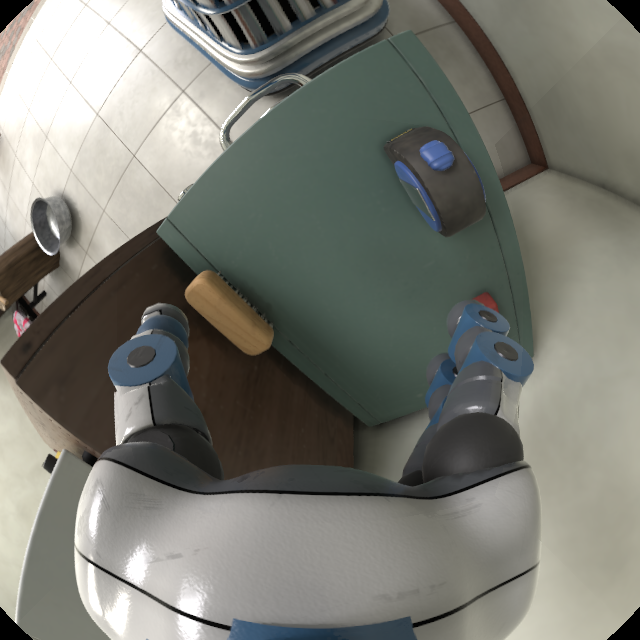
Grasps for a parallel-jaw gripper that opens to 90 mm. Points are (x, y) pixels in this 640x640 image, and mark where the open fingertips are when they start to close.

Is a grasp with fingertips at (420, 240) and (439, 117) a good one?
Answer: Yes

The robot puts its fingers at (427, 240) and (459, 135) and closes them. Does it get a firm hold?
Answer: Yes

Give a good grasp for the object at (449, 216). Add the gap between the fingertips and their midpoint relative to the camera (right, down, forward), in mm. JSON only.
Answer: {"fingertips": [[396, 201], [474, 158]], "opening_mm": 62, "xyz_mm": [73, -89, 135]}

